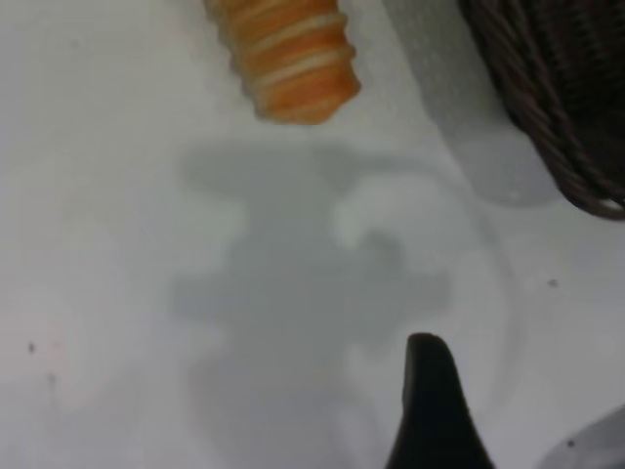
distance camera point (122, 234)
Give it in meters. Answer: 0.34 m
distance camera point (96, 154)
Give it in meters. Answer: 0.33 m
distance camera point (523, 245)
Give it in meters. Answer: 0.35 m
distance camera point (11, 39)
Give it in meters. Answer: 0.32 m
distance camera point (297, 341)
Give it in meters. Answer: 0.35 m
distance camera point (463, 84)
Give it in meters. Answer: 0.34 m
